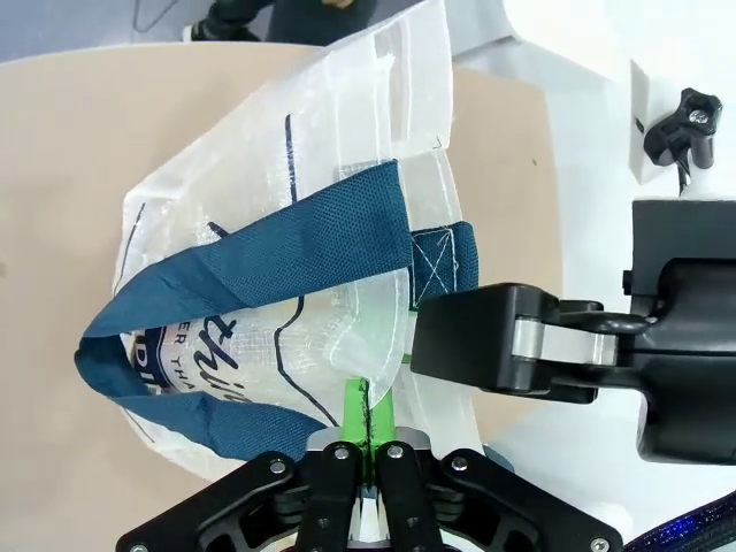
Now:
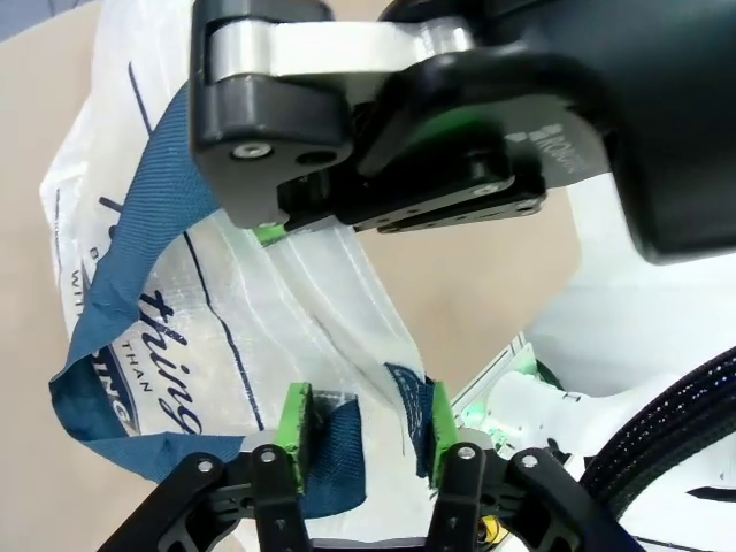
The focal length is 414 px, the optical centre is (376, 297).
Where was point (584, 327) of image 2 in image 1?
[547, 445]
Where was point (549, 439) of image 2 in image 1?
hidden
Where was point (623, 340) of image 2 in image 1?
[580, 465]
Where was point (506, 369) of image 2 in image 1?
hidden
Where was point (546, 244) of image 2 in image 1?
hidden
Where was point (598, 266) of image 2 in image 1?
hidden
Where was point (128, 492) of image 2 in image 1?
[115, 497]
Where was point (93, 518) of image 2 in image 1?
[74, 510]
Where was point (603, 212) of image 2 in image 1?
hidden
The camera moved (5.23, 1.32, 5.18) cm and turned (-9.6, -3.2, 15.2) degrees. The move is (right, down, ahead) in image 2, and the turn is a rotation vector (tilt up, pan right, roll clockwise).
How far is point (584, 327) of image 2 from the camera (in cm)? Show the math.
In image 1: (547, 445)
Lens distortion: too large to triangulate
Estimated depth: about 95.8 cm
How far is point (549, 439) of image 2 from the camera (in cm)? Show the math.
In image 1: hidden, so can't triangulate
Estimated depth: about 66.2 cm
